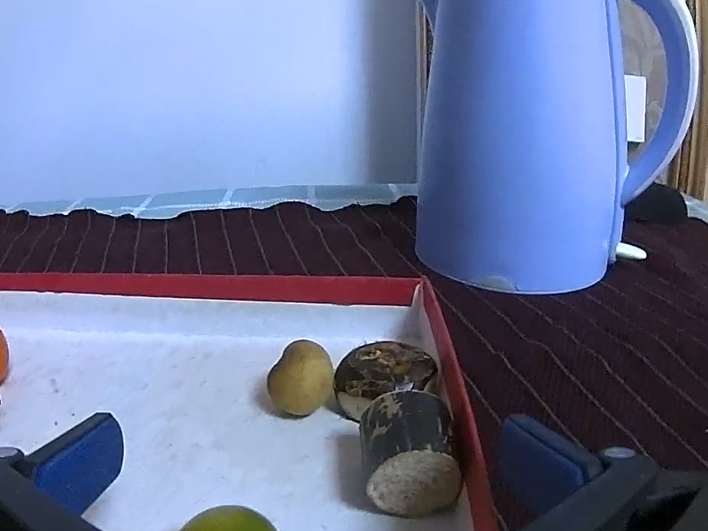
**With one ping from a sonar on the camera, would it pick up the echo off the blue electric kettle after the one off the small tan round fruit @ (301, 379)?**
Yes.

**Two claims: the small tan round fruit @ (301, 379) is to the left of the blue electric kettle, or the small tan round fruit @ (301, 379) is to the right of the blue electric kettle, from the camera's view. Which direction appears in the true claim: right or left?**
Left.

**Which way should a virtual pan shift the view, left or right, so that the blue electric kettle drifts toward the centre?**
Right.

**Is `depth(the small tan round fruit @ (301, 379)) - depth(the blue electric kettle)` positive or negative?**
Negative.

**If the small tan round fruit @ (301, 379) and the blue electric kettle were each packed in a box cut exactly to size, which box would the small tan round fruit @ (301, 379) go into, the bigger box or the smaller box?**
The smaller box.

